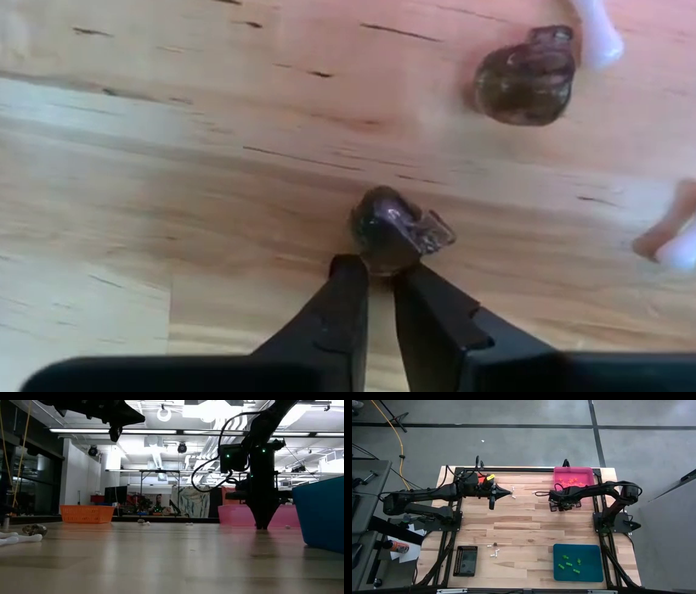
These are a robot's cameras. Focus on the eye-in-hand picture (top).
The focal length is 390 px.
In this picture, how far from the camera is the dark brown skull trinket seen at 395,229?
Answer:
About 9.9 centimetres
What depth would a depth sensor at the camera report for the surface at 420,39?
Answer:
About 9.3 centimetres
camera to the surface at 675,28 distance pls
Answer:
About 9.5 centimetres
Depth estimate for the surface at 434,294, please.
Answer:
About 7.9 centimetres
